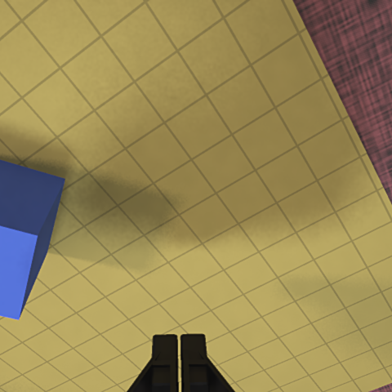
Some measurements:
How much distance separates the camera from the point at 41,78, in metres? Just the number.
0.133
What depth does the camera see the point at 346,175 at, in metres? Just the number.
0.159
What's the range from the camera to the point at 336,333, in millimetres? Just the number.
203
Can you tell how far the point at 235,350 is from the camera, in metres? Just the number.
0.206
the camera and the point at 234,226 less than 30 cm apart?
yes
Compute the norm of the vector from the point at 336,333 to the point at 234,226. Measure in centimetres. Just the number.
8.4
